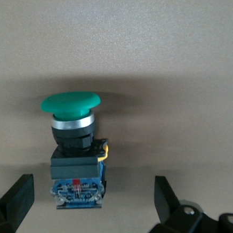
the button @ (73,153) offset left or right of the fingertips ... 14 millimetres to the left
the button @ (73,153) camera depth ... 139 millimetres
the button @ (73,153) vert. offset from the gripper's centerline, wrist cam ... 30 millimetres up
